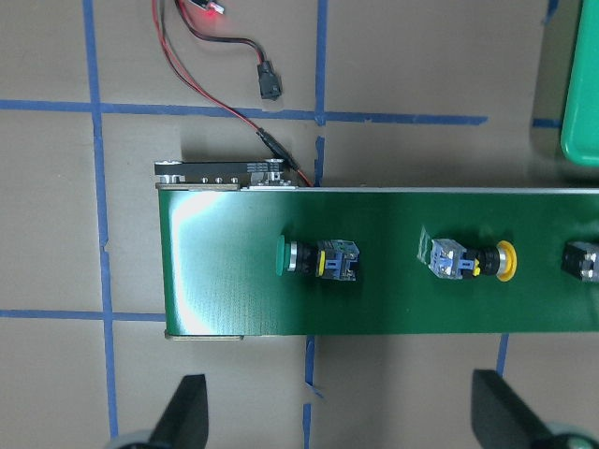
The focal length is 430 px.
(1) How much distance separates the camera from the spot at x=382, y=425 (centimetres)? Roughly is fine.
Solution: 56 cm
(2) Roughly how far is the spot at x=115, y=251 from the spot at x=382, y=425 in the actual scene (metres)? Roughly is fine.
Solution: 0.39 m
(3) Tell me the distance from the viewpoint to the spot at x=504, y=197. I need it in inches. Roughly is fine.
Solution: 17 in
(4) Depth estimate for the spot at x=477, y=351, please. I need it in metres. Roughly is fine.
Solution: 0.54 m
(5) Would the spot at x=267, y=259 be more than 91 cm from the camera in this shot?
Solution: No
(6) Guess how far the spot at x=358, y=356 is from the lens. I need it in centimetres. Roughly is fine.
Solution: 54 cm
